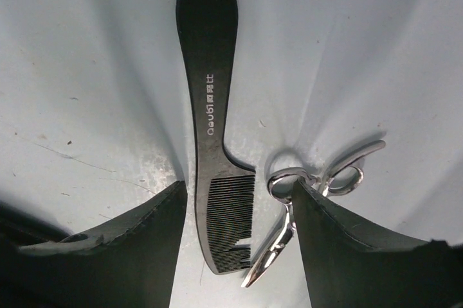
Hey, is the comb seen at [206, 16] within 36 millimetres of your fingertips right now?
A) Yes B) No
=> B)
